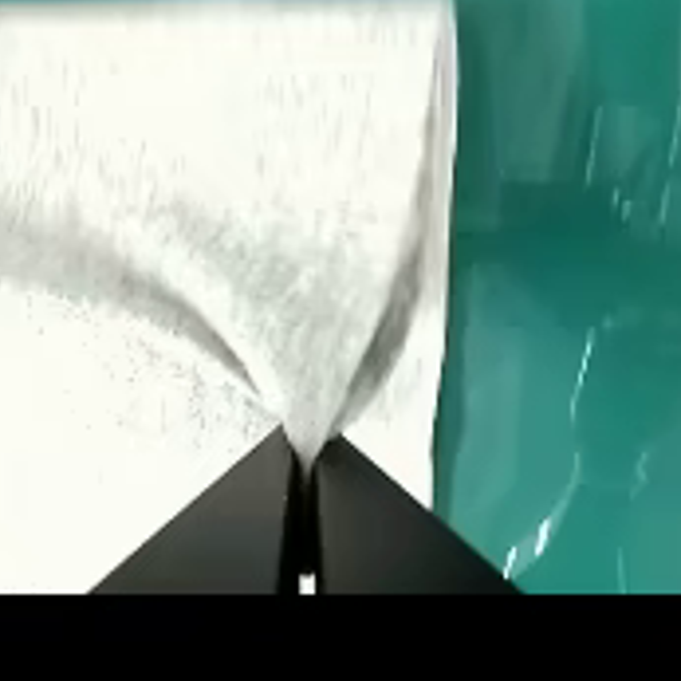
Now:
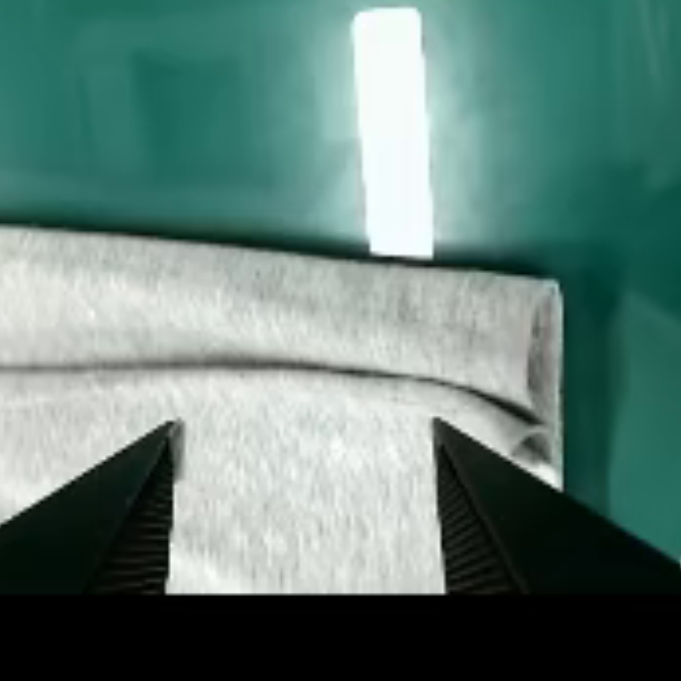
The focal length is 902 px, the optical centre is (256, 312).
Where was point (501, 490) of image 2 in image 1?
on the gripper
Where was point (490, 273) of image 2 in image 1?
moved
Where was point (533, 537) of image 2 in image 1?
on the gripper
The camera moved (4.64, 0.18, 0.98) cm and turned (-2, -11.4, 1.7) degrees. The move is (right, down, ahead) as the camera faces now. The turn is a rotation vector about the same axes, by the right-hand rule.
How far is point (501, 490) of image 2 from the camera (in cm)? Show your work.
Same point in image 1: it moves with the camera, so can't triangulate
Depth by eye ≈ 13.5 cm
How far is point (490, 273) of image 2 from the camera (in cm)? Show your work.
Same point in image 1: it moved, so can't triangulate
Depth by eye ≈ 21.1 cm
